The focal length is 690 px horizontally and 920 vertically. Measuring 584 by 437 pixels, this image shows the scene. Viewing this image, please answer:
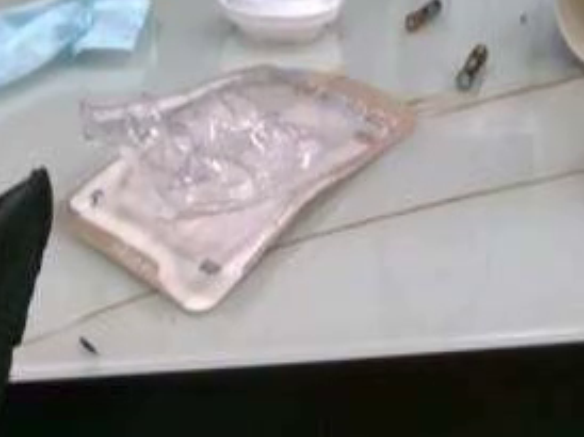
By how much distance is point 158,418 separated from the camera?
0.266 m

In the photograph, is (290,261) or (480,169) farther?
(480,169)

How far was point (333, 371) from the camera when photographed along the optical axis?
26.4 cm

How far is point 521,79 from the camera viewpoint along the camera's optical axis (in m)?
0.442

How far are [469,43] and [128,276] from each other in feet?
0.972

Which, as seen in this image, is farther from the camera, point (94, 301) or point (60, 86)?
point (60, 86)

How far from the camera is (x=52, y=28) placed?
1.572 feet

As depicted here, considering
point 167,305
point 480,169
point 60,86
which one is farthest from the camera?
point 60,86

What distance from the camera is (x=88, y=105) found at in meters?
0.398

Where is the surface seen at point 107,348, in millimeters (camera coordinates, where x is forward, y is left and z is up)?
(265, 71, -37)

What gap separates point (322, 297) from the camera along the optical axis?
0.942 ft

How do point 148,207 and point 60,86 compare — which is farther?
point 60,86

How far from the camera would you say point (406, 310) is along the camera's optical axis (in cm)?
28.1

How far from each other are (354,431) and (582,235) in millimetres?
127

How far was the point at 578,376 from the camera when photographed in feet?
0.904

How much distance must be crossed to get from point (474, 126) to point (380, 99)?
0.057 m

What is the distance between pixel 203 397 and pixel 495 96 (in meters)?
0.250

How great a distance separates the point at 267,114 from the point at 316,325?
0.148 metres

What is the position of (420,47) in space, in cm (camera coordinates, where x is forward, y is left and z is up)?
(48.4, -9.1, 9.1)

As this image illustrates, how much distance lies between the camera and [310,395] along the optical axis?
268mm

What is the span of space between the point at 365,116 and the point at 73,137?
16.8cm

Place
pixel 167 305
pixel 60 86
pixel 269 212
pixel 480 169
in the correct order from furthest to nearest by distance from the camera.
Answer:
1. pixel 60 86
2. pixel 480 169
3. pixel 269 212
4. pixel 167 305

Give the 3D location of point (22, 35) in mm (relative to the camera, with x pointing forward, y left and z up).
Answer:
(476, 191, 98)
